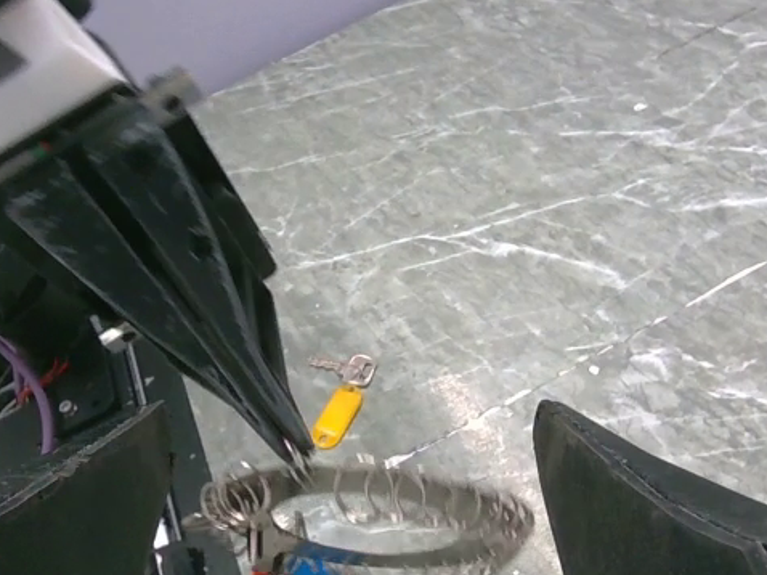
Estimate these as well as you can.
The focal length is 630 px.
[INFO] lateral move to align with the yellow-capped key: 1.5 cm to the left
